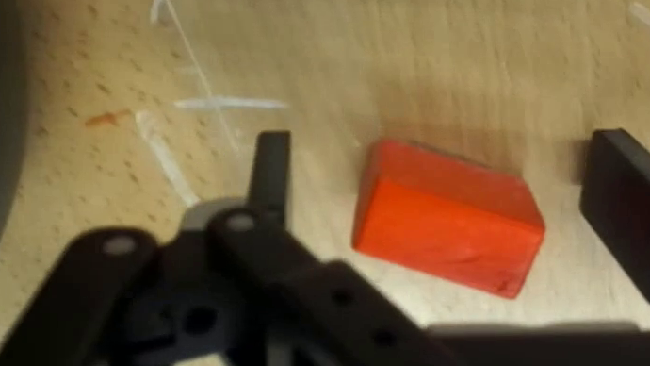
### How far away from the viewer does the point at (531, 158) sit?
16.6cm

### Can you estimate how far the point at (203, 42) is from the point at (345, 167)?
4.6cm

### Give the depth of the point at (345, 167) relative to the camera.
17.2cm

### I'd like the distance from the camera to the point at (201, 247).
12.1cm

